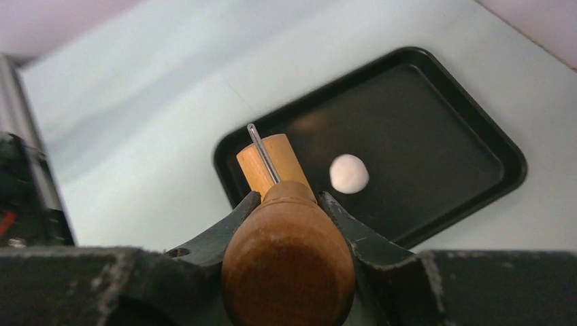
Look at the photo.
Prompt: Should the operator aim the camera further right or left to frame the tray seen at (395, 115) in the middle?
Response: right

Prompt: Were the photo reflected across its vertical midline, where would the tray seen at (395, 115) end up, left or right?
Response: left

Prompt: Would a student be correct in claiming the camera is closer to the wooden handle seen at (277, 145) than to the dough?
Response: yes

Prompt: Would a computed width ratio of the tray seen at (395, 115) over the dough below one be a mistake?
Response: yes

